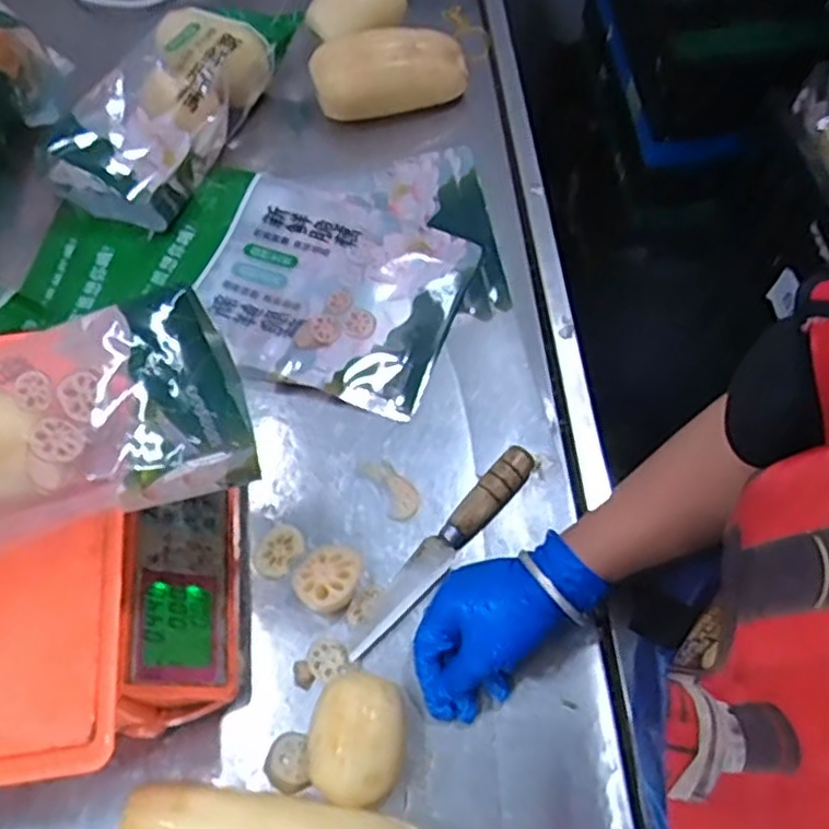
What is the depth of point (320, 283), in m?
0.702
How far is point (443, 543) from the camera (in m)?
0.582
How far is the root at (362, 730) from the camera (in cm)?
52.6
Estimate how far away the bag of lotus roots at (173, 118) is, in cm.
76.9
